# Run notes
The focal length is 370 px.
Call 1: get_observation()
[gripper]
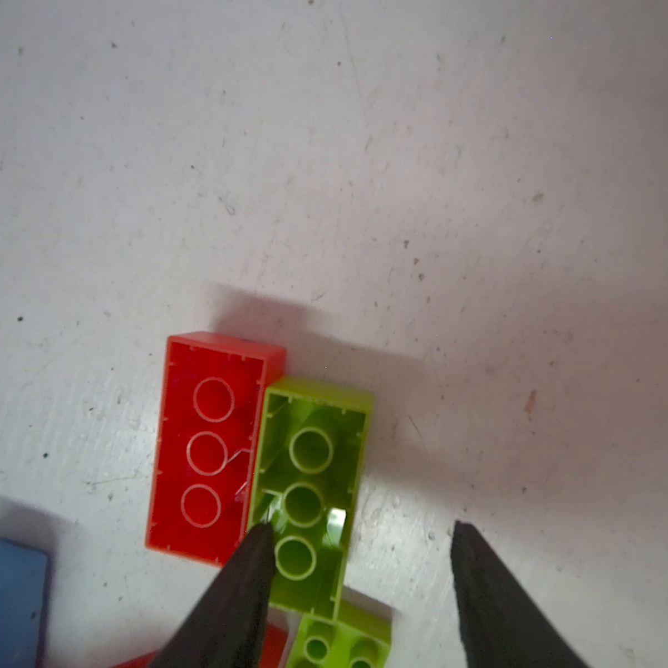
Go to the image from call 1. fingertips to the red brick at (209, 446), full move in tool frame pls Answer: Left by 46 mm, then up by 3 mm, then forward by 30 mm
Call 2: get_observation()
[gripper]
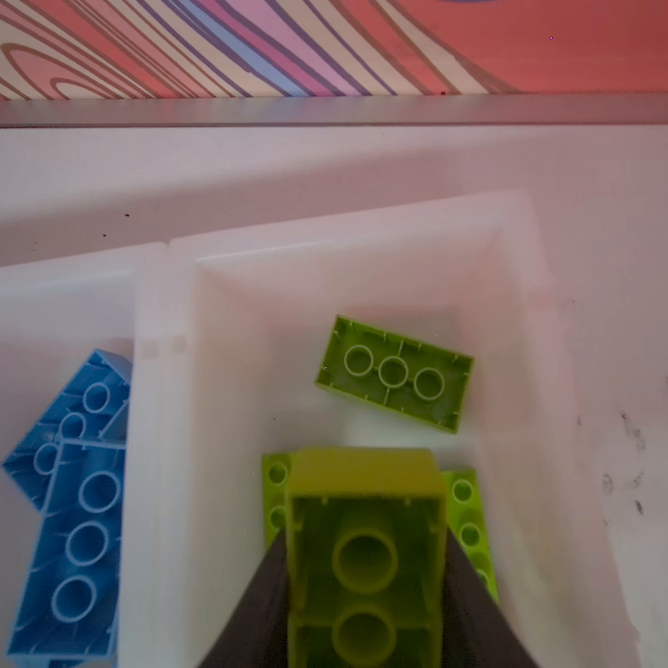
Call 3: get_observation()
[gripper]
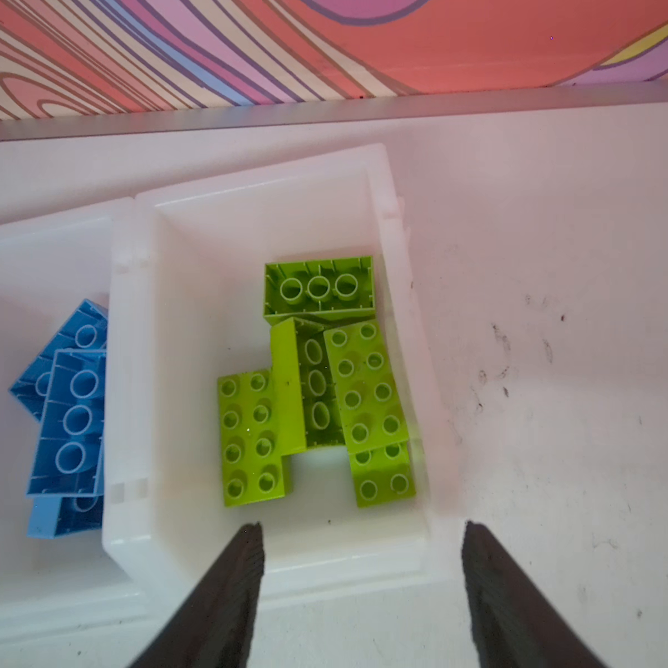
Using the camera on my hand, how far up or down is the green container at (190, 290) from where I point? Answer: Up by 16 mm
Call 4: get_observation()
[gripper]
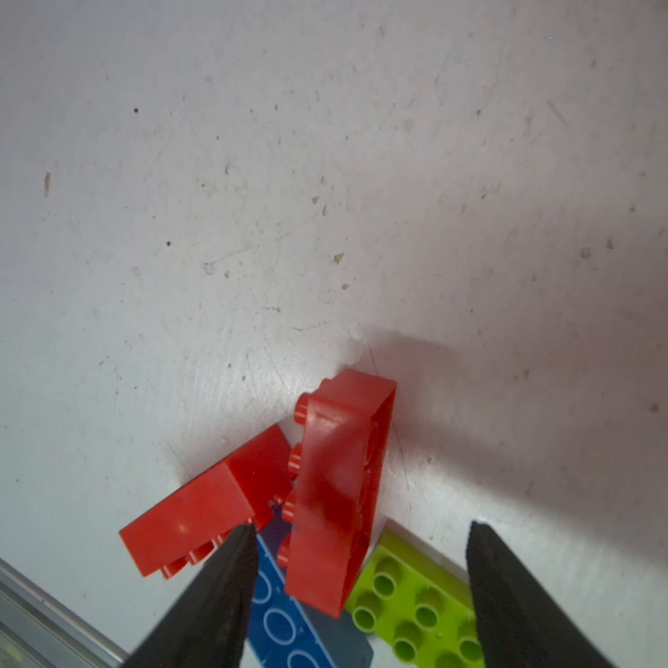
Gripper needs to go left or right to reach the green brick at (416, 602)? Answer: Right
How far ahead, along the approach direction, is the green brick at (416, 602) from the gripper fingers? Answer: Approximately 11 mm
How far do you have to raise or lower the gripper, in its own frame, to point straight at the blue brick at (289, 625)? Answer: Down by 60 mm
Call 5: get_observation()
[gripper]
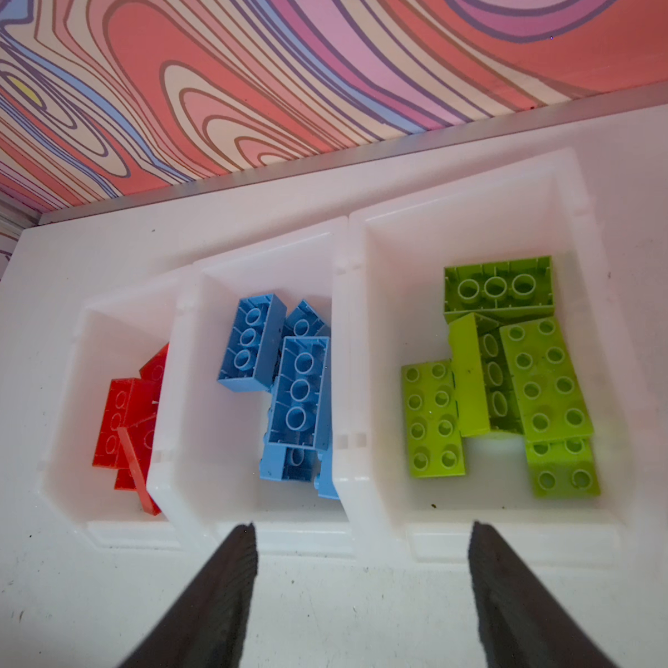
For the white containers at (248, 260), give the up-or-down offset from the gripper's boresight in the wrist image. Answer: Up by 16 mm
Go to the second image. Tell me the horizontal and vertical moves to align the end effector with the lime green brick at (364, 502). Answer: Right by 3 mm, then up by 23 mm
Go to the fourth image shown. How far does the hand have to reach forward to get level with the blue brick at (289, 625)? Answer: Approximately 14 mm
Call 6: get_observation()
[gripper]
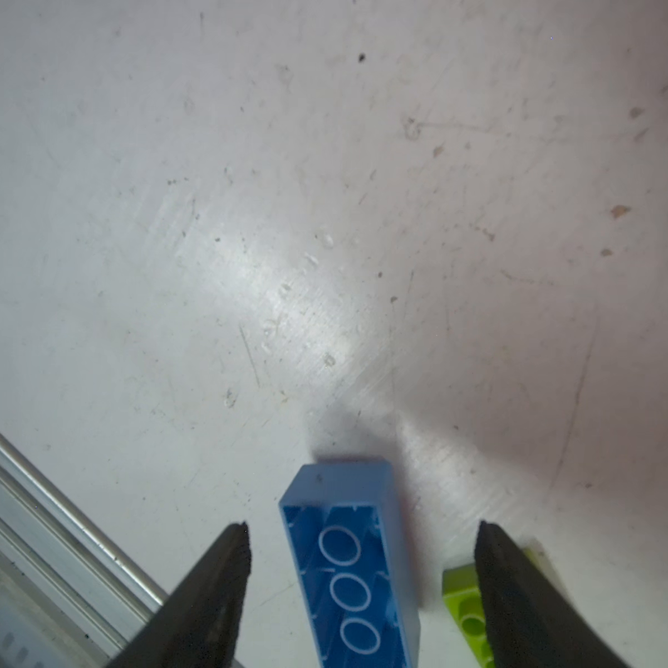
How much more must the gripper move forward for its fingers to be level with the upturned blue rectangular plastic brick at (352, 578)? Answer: Approximately 7 mm
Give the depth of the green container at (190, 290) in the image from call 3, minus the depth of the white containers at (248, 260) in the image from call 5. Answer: -48 mm
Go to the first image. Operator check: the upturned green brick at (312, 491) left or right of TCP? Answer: Left
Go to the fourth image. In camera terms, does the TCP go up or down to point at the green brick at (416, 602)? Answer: Down
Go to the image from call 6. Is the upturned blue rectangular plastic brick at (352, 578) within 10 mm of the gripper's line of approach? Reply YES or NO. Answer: NO
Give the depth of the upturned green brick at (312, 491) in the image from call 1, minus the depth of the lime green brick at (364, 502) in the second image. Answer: 41 mm
